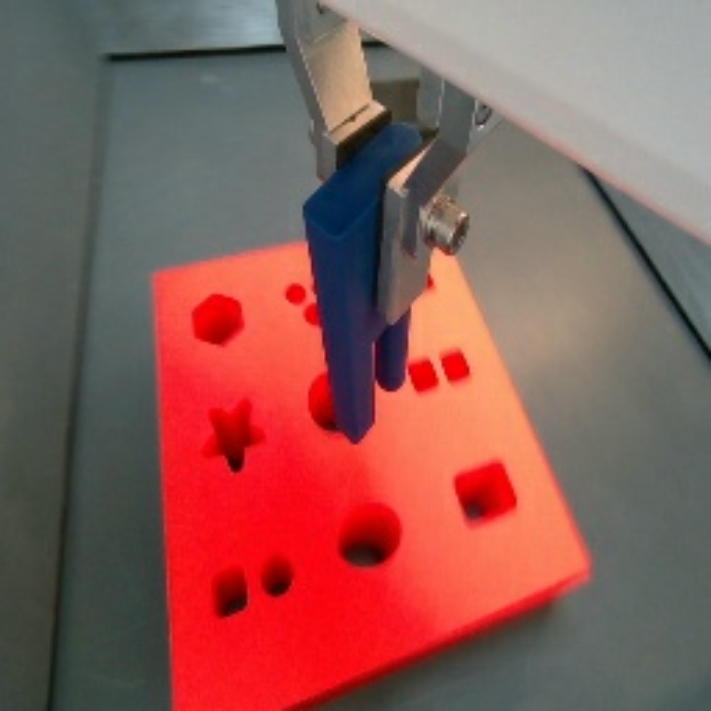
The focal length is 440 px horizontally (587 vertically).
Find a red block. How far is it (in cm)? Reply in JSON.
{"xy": [487, 570], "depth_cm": 24.1}
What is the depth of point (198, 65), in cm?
53.7
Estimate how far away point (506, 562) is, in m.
0.245
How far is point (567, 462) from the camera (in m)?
0.332
